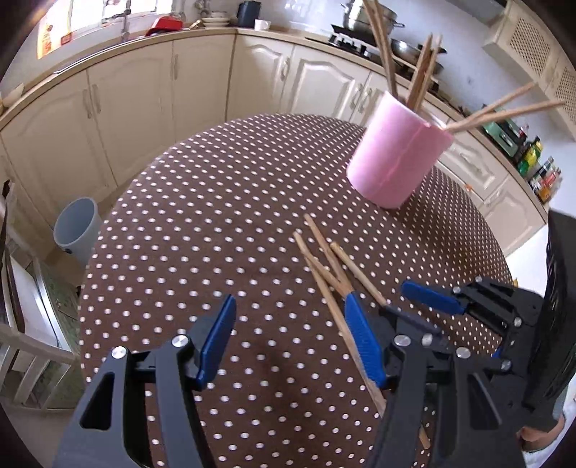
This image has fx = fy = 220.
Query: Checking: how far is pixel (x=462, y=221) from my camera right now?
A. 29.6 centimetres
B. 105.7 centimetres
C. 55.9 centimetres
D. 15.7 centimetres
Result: A. 29.6 centimetres
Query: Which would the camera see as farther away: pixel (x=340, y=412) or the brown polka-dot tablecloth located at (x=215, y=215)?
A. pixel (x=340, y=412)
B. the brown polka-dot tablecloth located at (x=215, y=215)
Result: B. the brown polka-dot tablecloth located at (x=215, y=215)
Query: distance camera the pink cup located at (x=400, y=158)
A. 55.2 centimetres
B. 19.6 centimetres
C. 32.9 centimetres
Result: B. 19.6 centimetres
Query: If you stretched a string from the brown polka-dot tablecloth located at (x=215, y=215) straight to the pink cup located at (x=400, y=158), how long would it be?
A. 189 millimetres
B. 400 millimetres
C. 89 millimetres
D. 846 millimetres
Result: A. 189 millimetres
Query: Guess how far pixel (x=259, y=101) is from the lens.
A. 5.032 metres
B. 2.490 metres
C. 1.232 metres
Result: C. 1.232 metres
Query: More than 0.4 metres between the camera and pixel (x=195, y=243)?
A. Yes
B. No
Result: B. No
